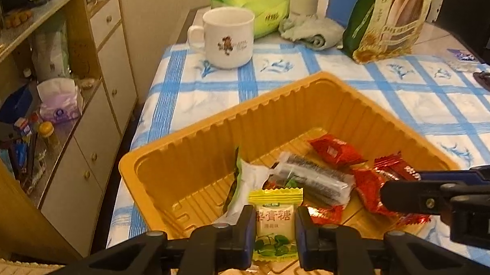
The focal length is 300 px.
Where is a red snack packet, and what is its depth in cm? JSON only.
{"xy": [333, 150], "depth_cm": 33.7}
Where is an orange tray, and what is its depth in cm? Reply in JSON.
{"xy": [179, 177], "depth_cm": 29.0}
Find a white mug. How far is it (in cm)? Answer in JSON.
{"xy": [227, 31], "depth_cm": 42.9}
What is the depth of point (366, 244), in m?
0.094
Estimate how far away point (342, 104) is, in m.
0.364
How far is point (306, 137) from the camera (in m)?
0.381
